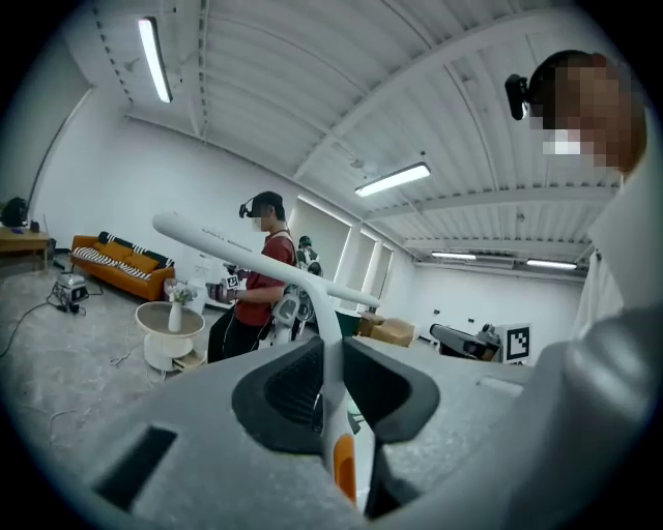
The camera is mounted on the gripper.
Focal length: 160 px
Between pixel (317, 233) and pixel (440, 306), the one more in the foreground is pixel (317, 233).
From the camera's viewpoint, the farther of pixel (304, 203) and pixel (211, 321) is pixel (304, 203).
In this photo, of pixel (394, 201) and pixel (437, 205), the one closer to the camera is pixel (437, 205).
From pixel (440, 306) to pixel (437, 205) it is 373 centimeters.
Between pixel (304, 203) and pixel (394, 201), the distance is 186 centimeters.
